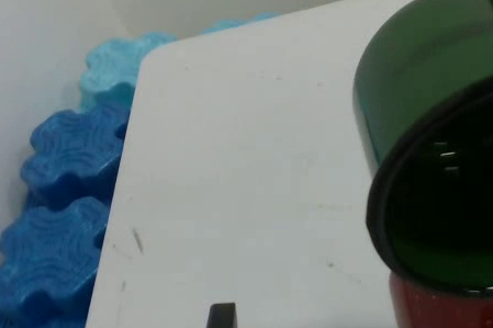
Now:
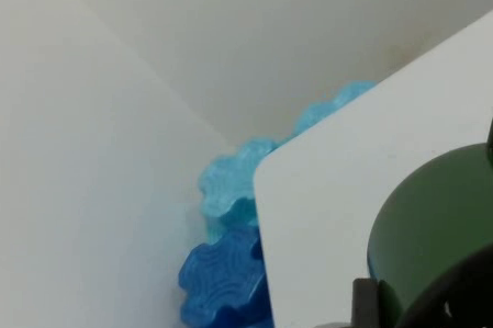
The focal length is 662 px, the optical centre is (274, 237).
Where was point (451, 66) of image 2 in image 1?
[361, 17]
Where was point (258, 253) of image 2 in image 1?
[122, 134]
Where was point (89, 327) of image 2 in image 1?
out of view
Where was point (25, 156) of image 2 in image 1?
out of view
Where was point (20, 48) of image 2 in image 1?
out of view
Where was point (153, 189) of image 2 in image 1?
[36, 44]
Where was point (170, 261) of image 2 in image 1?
[30, 120]
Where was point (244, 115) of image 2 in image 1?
[157, 22]
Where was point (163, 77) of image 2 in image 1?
out of view
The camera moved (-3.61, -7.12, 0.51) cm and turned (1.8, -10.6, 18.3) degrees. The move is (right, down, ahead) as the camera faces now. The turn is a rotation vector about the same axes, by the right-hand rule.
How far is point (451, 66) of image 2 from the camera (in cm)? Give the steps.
Match in image 1: (361, 17)
Lens distortion: small
With the camera's turn undone = (361, 17) rotated by (-1.8, 10.6, -18.3) degrees = (413, -3)
Parallax in y = -3 - 66 = -69 px
Pixels from centre = -3 - 237 = -240 px
Depth = (focal length * move down - pixels from centre * move ahead) / parallax = (662 * (-7.12) - (-240) * 0.51) / (-69) = (-4713.44 - (-122.4)) / (-69) = -4591.04 / (-69) = 66.5 cm
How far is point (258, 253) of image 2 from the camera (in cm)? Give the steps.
Match in image 1: (122, 134)
Lens distortion: small
With the camera's turn undone = (122, 134) rotated by (-1.8, 10.6, -18.3) degrees = (225, 190)
Parallax in y = 190 - 253 = -63 px
Pixels from centre = 190 - 237 = -47 px
Depth = (focal length * move down - pixels from centre * move ahead) / parallax = (662 * (-7.12) - (-47) * 0.51) / (-63) = (-4713.44 - (-23.97)) / (-63) = -4689.47 / (-63) = 74.4 cm
